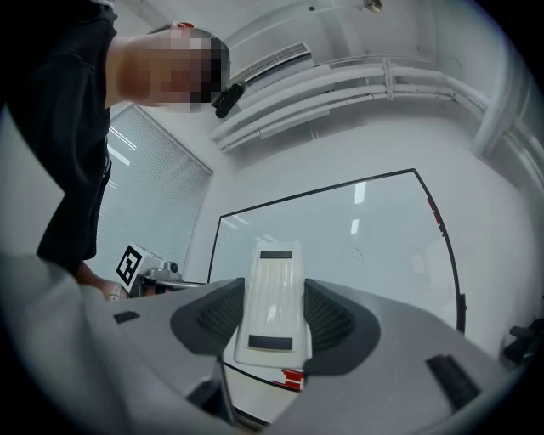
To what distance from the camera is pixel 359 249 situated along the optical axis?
436 mm

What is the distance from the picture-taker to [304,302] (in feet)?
0.32

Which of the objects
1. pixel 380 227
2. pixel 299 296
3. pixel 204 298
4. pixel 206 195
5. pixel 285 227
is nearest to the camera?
pixel 204 298

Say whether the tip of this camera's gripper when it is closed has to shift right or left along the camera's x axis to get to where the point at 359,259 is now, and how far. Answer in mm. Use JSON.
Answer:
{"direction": "right", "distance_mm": 335}

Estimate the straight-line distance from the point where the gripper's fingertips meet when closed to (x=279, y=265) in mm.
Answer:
17

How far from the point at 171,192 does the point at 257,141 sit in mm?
1526

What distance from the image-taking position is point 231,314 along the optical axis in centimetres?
8.5

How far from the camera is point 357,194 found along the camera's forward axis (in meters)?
0.53

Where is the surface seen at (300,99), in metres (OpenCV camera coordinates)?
(0.298, -1.248, 1.086)

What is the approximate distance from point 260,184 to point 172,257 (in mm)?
1092

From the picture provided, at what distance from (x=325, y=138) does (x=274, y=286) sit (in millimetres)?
1573

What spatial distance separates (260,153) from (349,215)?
5.124ft

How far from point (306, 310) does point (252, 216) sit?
0.73m

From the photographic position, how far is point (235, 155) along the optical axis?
1773 millimetres

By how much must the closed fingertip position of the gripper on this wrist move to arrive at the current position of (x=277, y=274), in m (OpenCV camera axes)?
(0.011, 0.000, 0.004)

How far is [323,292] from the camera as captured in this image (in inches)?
3.19

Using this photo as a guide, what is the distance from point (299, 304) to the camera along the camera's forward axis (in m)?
0.10

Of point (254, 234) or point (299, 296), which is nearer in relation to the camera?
point (299, 296)

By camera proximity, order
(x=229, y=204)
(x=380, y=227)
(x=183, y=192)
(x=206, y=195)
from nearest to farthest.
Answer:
(x=380, y=227) → (x=183, y=192) → (x=206, y=195) → (x=229, y=204)

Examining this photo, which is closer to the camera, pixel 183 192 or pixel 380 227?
pixel 380 227

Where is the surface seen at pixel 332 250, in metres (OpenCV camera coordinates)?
(0.244, 0.140, 0.486)

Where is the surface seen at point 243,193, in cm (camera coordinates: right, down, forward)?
(-33.6, -26.1, 144.4)

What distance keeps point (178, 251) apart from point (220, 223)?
1.583 ft

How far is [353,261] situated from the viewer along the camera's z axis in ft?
1.41

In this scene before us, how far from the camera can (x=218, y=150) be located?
4.956ft

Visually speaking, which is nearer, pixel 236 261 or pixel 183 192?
pixel 236 261

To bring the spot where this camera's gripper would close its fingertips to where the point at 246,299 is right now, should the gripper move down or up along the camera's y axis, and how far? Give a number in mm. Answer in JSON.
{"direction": "down", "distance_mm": 22}
